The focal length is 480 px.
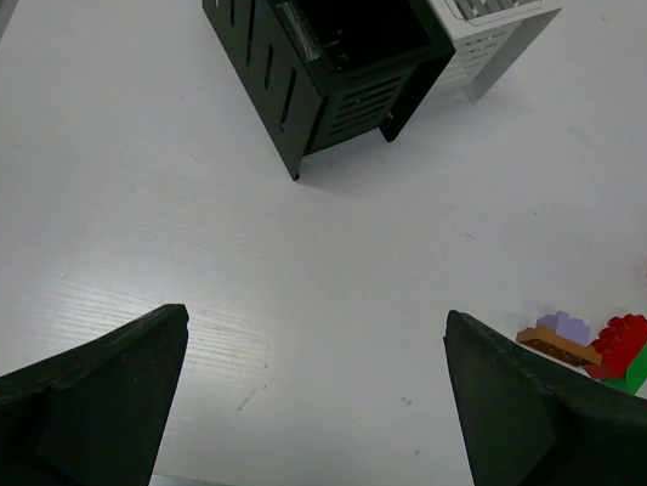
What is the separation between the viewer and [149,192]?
15.32 inches

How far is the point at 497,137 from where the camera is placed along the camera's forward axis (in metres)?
0.47

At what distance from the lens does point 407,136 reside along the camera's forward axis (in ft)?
1.49

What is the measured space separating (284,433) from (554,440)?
1.031 ft

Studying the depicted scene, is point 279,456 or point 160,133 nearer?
point 279,456

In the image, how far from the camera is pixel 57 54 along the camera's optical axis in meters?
0.41

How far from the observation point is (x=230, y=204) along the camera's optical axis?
400 millimetres

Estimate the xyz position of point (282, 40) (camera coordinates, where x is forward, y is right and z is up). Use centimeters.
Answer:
(31.3, -2.6, 13.0)

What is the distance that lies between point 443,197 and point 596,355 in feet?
0.62

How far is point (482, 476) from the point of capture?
108 mm

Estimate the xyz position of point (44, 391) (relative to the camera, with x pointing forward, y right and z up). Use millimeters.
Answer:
(80, -47, -25)

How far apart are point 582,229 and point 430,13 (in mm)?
269

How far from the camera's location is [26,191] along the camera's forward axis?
370 mm

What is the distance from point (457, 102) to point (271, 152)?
197 mm

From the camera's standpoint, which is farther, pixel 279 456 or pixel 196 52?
pixel 196 52

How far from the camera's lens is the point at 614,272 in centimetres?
46.0

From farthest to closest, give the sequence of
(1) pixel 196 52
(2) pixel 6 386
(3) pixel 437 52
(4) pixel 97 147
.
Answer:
(1) pixel 196 52
(4) pixel 97 147
(3) pixel 437 52
(2) pixel 6 386
